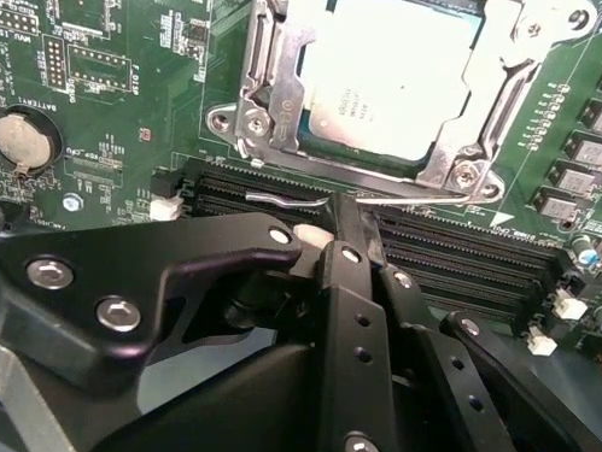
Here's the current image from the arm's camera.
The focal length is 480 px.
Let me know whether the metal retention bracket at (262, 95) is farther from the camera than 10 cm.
Yes.
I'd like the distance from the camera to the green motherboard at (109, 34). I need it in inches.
6.0
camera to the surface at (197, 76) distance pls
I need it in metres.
0.155
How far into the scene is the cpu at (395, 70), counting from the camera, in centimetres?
14.0
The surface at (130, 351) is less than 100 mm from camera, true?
Yes.
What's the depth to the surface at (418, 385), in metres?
0.092
